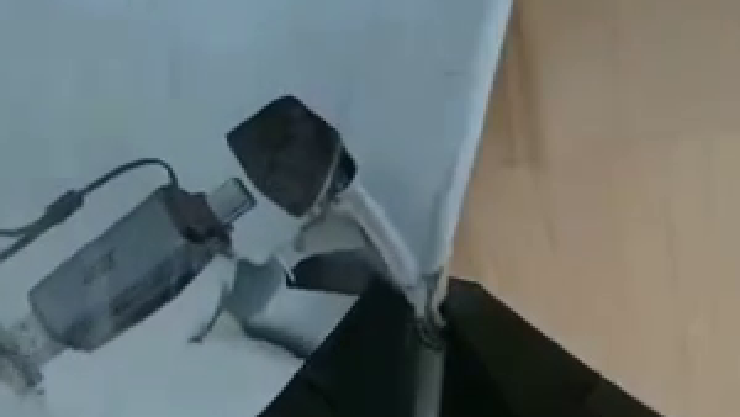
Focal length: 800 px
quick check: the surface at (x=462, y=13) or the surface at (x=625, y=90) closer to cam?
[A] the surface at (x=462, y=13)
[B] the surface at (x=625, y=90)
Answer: [A]
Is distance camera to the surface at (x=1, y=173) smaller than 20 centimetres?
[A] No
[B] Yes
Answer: [B]
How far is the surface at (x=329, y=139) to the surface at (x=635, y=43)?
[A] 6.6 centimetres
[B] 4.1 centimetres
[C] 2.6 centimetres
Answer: [B]
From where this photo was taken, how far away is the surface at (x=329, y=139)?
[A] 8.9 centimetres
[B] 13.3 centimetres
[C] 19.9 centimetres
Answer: [A]
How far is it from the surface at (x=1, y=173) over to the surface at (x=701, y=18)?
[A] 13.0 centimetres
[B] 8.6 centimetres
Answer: [B]
